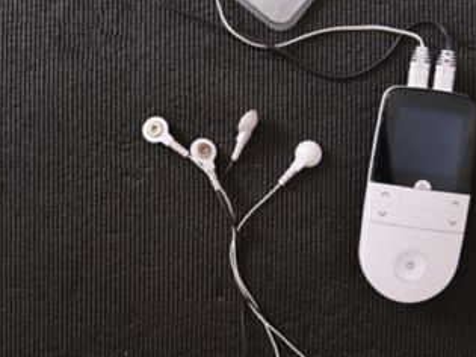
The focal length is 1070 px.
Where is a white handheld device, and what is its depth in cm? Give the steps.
Location: (417, 192)
Opposite edges: (402, 301), (432, 90)
Apparent size = sqrt((432 - 402)**2 + (301 - 90)**2) = 213 px
Real size ~ 13.0 cm
Distance = focal length * real size / apparent size = 1070 * 13.0 / 213 = 65.3 cm
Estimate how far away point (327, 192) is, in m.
0.680
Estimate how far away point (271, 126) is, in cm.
68.2
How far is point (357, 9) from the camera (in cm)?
68.6
